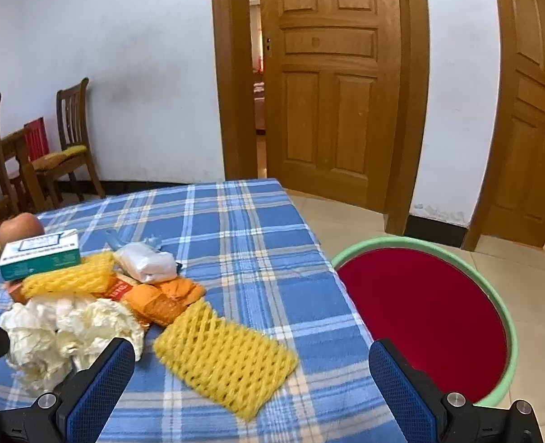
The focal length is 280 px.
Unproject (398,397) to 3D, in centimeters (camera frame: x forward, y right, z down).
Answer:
(7.3, 4.4, 5.7)

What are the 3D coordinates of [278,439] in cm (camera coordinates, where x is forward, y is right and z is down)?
(12.8, 0.6, 12.7)

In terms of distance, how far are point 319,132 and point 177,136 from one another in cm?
81.0

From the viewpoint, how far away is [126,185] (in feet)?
5.796

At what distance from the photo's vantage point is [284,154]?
5.641 feet

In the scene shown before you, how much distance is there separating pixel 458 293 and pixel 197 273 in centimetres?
32.7

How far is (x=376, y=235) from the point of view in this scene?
53.63 inches

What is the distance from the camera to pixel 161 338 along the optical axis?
0.517 feet

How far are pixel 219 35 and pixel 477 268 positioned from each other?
1685 millimetres

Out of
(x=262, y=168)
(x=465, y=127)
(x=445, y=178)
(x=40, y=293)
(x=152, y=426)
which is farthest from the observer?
(x=262, y=168)

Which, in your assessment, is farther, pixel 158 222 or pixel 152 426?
pixel 158 222

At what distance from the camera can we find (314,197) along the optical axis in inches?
67.69

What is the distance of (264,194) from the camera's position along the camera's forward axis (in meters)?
0.428

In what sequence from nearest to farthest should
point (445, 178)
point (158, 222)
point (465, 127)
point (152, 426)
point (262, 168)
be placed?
1. point (152, 426)
2. point (158, 222)
3. point (465, 127)
4. point (445, 178)
5. point (262, 168)

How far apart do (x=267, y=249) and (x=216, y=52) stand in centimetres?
125.7

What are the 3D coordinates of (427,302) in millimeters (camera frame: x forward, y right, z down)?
(341, 223, 107)

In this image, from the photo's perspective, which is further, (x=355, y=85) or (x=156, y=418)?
(x=355, y=85)

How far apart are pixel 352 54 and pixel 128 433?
5.207ft

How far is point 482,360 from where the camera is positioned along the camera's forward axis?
23.4 cm

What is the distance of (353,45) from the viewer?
1203mm

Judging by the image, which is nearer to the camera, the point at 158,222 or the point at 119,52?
the point at 158,222

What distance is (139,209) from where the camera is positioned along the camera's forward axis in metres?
0.392

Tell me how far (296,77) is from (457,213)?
1124mm
